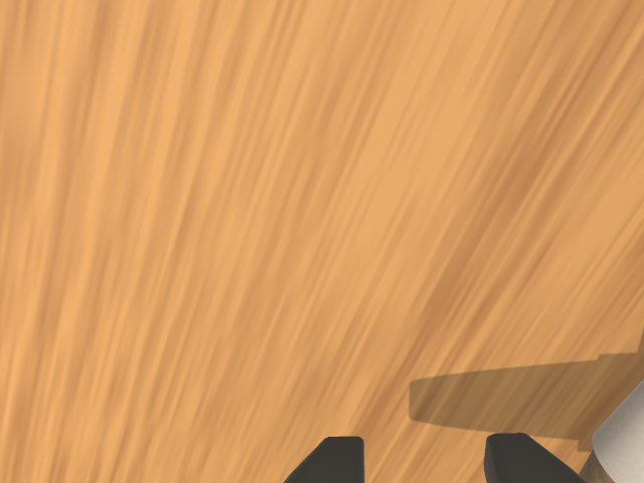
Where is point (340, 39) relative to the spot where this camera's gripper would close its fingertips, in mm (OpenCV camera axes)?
(-15, -63, -22)

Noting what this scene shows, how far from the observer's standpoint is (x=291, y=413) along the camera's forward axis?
12.0 cm

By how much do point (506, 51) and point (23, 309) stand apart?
86 millimetres

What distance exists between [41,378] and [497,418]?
0.084 m

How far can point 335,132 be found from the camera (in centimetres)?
9.2

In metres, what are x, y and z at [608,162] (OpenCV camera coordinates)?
(0.043, -0.012, 0.094)

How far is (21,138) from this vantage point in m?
0.093

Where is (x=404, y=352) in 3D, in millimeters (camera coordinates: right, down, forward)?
(15, 20, 113)

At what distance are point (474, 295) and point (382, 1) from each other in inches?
1.98

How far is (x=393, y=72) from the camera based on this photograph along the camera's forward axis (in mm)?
87

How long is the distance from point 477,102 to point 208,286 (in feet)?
0.170

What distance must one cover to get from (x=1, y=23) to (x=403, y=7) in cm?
5.2

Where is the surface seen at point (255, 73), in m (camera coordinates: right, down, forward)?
(-0.009, -0.023, 0.088)

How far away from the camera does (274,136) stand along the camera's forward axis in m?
0.092

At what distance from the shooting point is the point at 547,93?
0.290 feet

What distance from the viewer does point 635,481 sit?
10.6 centimetres

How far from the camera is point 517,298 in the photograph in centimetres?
10.7

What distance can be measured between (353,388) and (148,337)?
0.124 feet

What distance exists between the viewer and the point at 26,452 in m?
0.126
